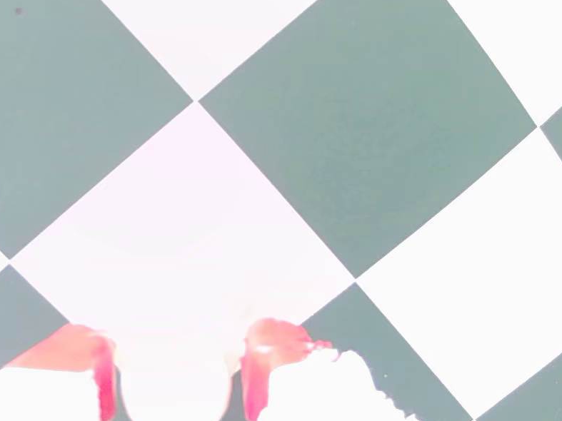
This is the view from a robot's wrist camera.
How far off is the spot at pixel 205,209 from whoever took this picture (cm)?
12.9 cm

Estimate the distance from the camera to the spot at pixel 266,210. In cm, please.
13.0 cm

Is the spot at pixel 300,183 less than 6 cm from the camera?
no

How far from the camera would you say the spot at pixel 28,40 is (cm)?
11.8 cm

What's the camera depth reading for the spot at pixel 148,80 (cm)?
12.1 cm

Estimate the camera's range to the spot at pixel 6,94. In cm, please.
12.0 cm

From where this photo was taken, how far away is the spot at pixel 227,188 (cm)?
12.8 cm

